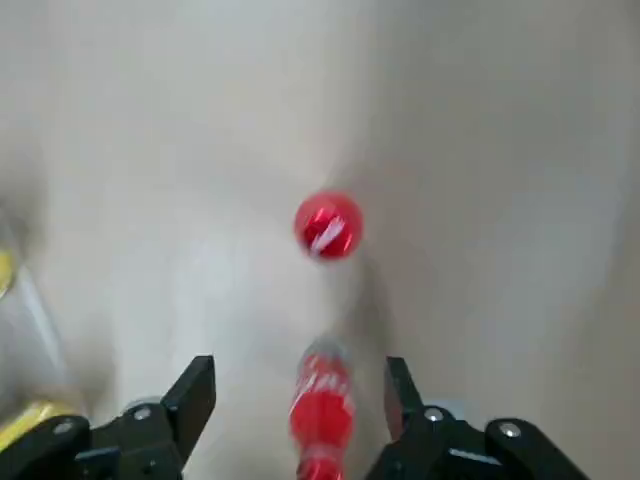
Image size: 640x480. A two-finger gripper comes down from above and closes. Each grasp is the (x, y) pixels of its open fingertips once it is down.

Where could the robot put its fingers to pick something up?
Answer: [[287, 217], [368, 240]]

